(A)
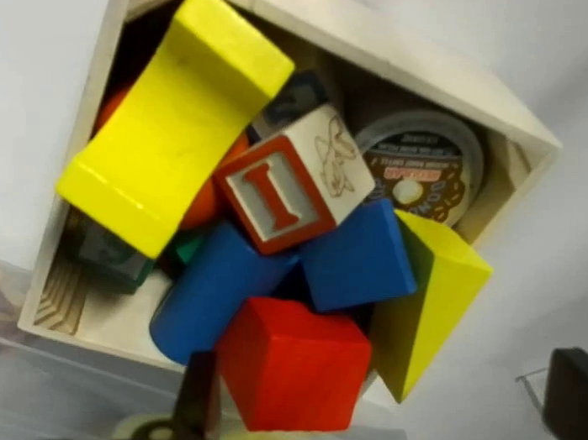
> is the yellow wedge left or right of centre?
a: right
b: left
a
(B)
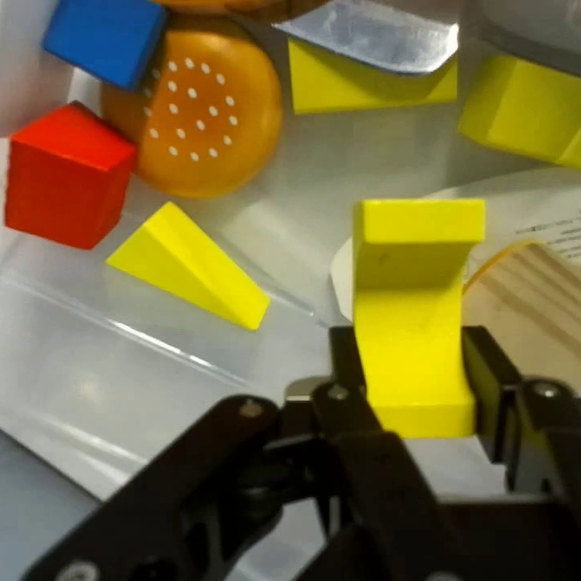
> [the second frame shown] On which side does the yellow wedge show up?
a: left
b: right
a
